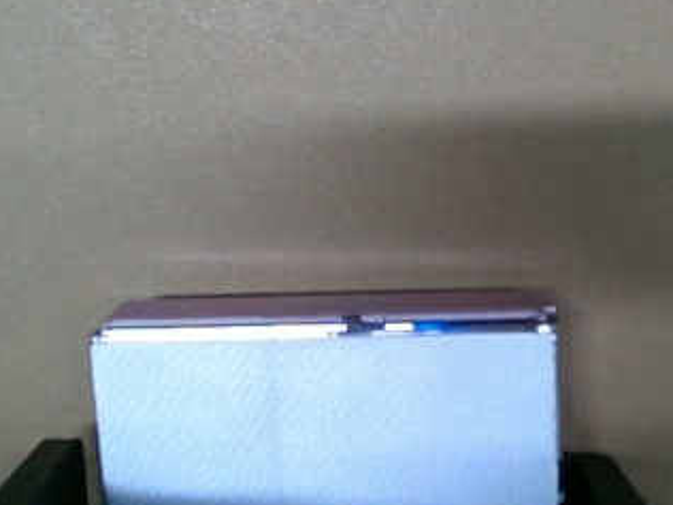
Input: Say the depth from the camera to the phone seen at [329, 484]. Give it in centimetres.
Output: 13.6 centimeters.
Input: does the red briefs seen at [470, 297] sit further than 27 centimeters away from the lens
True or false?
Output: No red briefs visible.
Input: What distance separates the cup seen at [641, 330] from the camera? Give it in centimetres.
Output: No cup in this image.
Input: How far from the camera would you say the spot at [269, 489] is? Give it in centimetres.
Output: 13.7 centimeters.
